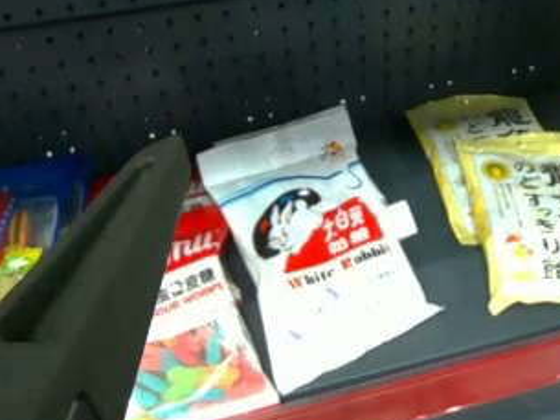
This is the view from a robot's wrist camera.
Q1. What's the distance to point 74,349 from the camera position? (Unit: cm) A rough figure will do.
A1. About 8 centimetres.

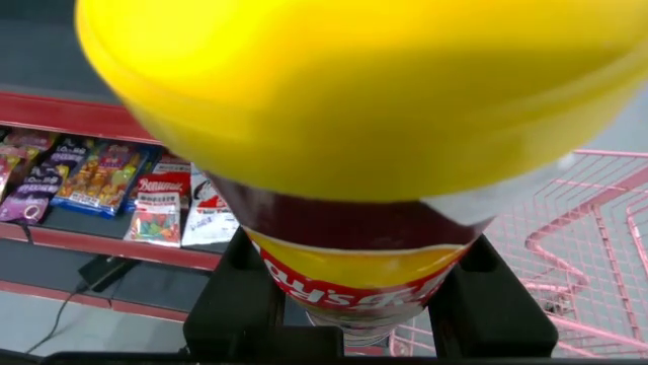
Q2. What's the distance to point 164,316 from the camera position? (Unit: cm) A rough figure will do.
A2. About 105 centimetres.

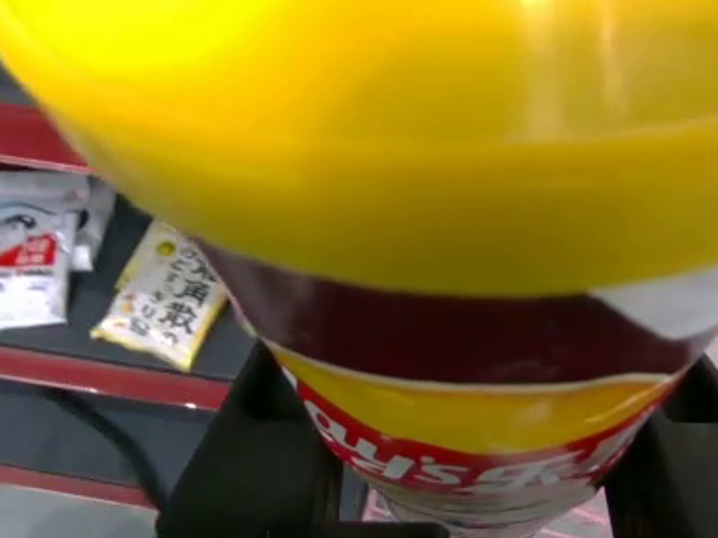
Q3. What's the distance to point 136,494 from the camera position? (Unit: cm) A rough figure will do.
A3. About 108 centimetres.

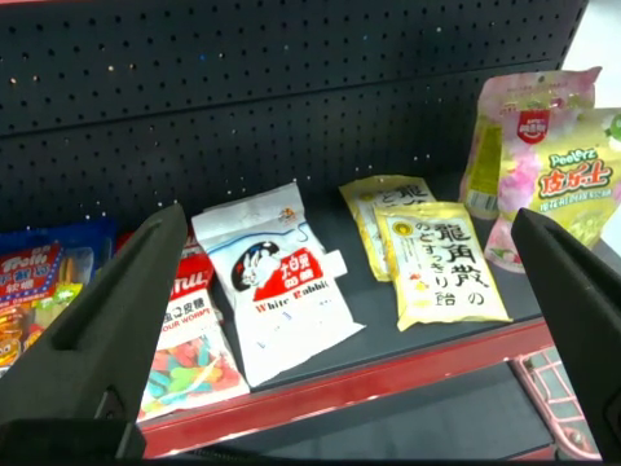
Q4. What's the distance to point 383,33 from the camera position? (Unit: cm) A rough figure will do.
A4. About 52 centimetres.

